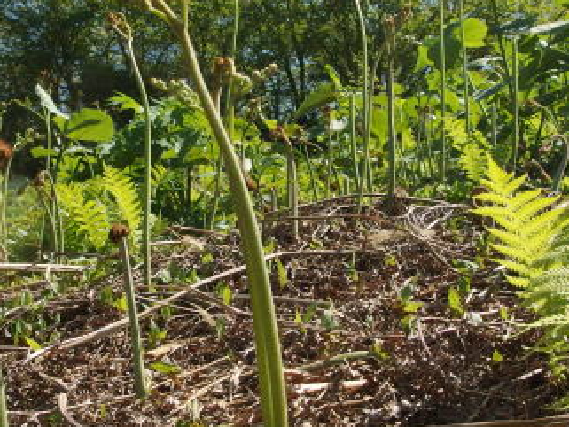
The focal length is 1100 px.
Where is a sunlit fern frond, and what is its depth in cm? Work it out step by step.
Location: (518, 222)
Endpoints: (491, 158), (534, 275)
Size in pixels = √((534 − 491)² + (275 − 158)²) = 125 px
Actual size ≈ 15.0 cm
Distance from the camera = focal length × actual size ÷ size in pixels = 1100 × 15.0 ÷ 125 = 132.0 cm
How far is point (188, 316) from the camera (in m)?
1.747
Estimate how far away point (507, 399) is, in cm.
129.2
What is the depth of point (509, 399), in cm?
128.8
